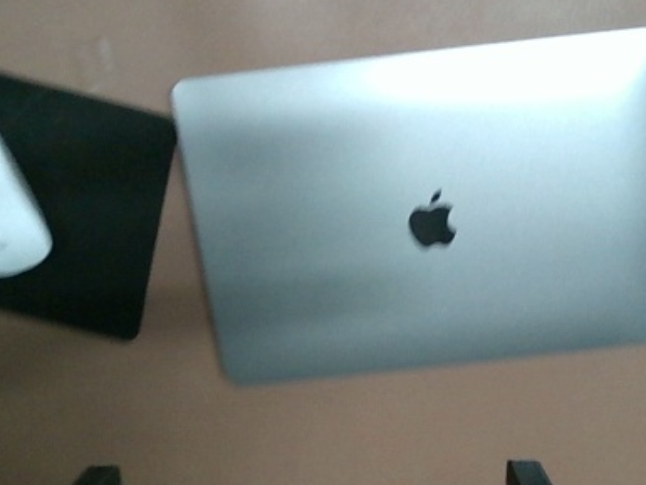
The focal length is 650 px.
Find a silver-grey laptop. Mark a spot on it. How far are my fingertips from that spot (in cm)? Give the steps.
Where the fingertips would meet: at (318, 477), depth ≈ 16.4 cm
Silver-grey laptop: at (445, 207), depth ≈ 42.3 cm
Ahead = object depth − fingertip depth = 42.3 − 16.4 = 25.9 cm
Right of the fingertips ≈ 6.6 cm
Down from the fingertips ≈ -7.8 cm
Total distance = √(ahead² + right² + down²) = √(25.9² + 6.6² + (-7.8)²) = 27.8 cm
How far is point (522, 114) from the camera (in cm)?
40.8
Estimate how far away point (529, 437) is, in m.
0.475
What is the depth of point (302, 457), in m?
0.477
